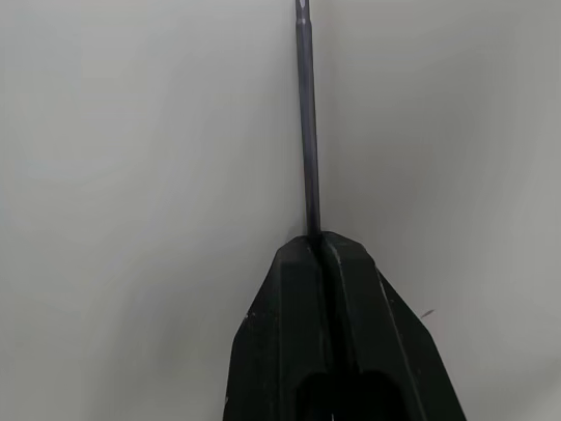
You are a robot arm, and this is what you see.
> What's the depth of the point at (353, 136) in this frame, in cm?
The depth is 9.1 centimetres.
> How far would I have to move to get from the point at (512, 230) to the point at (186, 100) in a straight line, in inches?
Somewhere around 3.3 inches.
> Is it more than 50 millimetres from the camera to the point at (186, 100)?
yes
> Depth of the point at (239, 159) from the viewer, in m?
Roughly 0.092 metres.
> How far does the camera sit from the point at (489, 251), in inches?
Roughly 4.0 inches from the viewpoint.
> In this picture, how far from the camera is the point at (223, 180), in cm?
9.4 centimetres.
